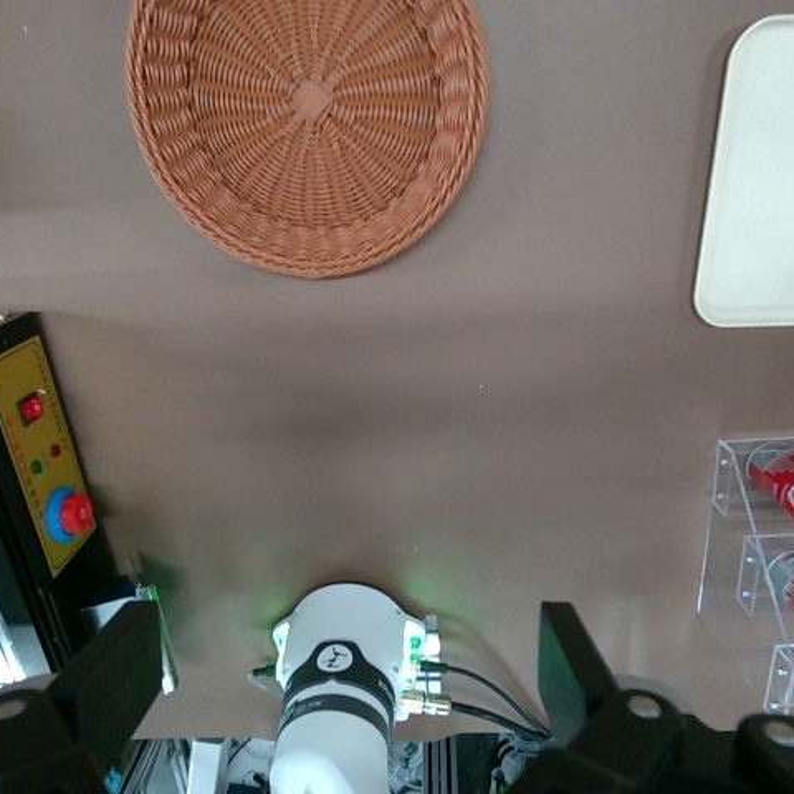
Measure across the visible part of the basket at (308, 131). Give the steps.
Physical span ~ 28.5 cm
Opposite edges: (139, 138), (480, 138)
Apparent span = 480 - 139 = 341 px
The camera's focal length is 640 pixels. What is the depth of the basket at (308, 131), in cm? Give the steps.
Distance = focal length * physical span / apparent span = 640 * 28.5 / 341 = 53.5 cm
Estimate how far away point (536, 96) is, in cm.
56.2
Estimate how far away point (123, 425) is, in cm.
70.1
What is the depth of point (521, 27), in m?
0.54
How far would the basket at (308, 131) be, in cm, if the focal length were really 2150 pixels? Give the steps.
Distance = focal length * physical span / apparent span = 2150 * 28.5 / 341 = 179.7 cm
